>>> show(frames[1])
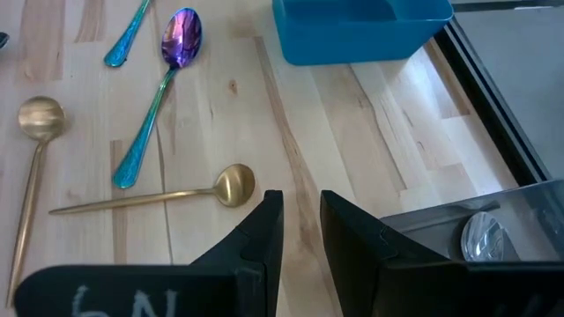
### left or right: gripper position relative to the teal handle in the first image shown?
right

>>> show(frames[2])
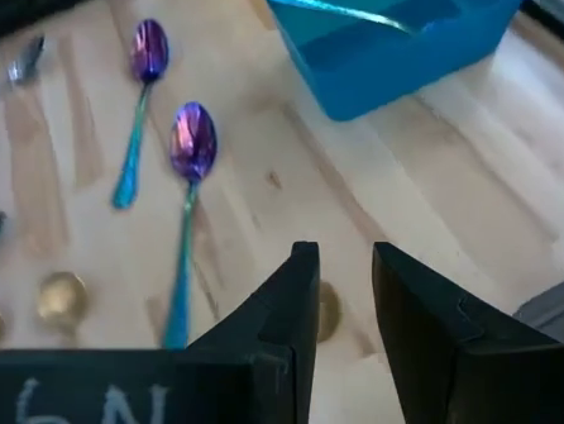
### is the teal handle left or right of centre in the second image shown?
left

